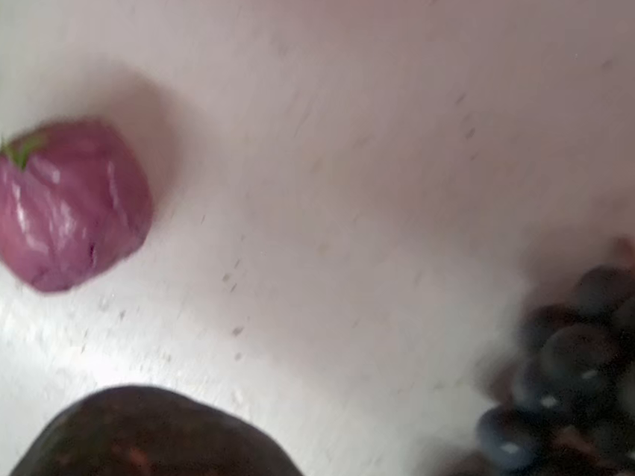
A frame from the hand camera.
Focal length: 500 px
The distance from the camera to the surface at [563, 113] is 20.5 cm.
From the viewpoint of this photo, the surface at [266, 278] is 20.0 cm away.
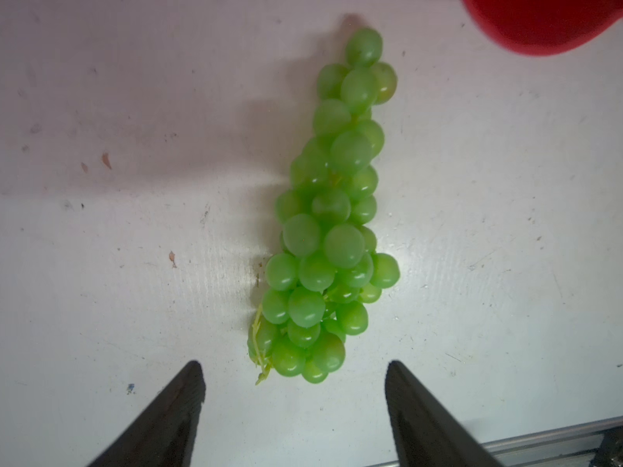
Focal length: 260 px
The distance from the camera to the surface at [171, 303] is 17.2 cm.
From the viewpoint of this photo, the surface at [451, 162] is 17.7 cm away.
